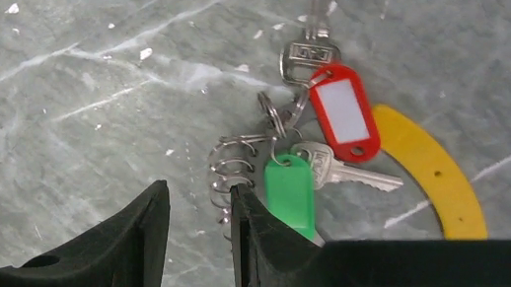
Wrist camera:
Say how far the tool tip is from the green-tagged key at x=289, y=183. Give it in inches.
1.9in
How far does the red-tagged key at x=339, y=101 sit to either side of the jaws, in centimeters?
Right by 5.6cm
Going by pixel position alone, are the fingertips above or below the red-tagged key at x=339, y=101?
Below
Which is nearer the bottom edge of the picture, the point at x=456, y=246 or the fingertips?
The point at x=456, y=246
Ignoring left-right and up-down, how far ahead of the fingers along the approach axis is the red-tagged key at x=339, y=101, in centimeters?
3.6cm
